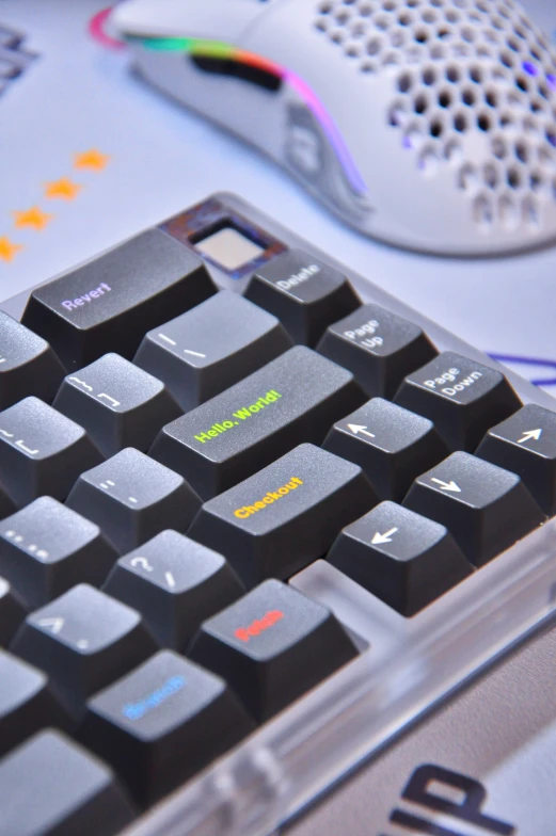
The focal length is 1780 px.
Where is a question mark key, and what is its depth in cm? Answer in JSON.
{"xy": [174, 585], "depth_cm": 25.5}
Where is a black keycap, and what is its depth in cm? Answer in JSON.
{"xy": [258, 420], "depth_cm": 28.2}
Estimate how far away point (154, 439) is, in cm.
28.4
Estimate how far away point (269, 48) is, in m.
0.363
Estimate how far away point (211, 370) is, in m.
0.290
